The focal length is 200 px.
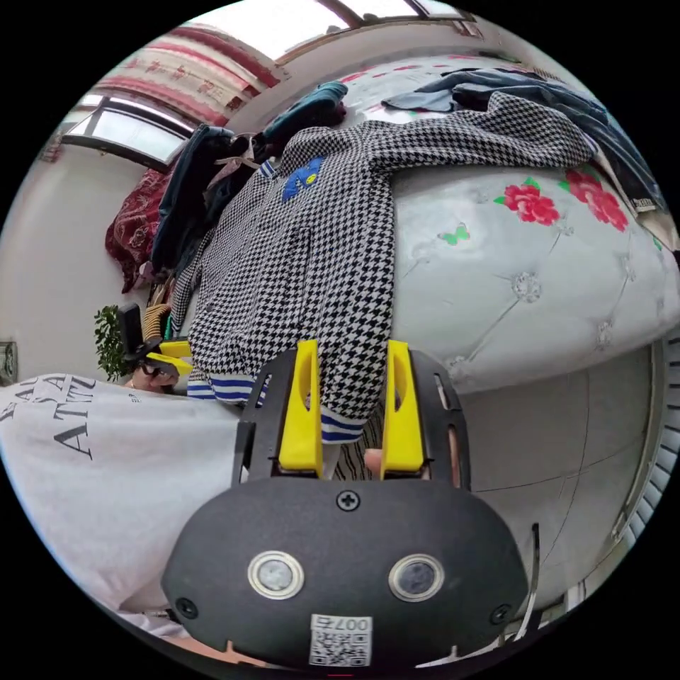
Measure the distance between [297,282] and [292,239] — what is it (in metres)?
0.066

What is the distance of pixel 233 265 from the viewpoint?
0.327 m

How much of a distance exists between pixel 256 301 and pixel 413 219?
225 mm

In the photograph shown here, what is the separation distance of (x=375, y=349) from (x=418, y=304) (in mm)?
59

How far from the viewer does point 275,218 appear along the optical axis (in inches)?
11.70

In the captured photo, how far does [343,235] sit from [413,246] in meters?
0.080

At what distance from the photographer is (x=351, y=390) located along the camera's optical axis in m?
0.186

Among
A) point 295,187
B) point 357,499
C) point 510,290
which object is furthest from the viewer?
point 295,187

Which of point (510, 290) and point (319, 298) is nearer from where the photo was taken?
point (510, 290)

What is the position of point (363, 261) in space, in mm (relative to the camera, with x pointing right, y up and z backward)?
(21, 88, -191)

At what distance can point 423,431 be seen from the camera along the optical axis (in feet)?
0.221

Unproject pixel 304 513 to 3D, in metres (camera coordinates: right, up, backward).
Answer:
(-0.010, -0.043, -0.041)

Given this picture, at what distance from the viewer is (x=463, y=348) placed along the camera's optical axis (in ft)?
0.514

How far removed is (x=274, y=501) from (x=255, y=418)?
3.7 centimetres

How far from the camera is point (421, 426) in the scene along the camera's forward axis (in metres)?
0.069

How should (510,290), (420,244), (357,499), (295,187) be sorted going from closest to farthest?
(357,499) < (510,290) < (420,244) < (295,187)

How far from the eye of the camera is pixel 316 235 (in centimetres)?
23.2

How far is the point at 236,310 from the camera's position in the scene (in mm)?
281

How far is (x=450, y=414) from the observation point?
0.072 meters

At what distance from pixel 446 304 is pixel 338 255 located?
0.413 feet

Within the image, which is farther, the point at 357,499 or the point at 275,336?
the point at 275,336

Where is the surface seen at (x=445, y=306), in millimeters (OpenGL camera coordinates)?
(94, 38, -165)
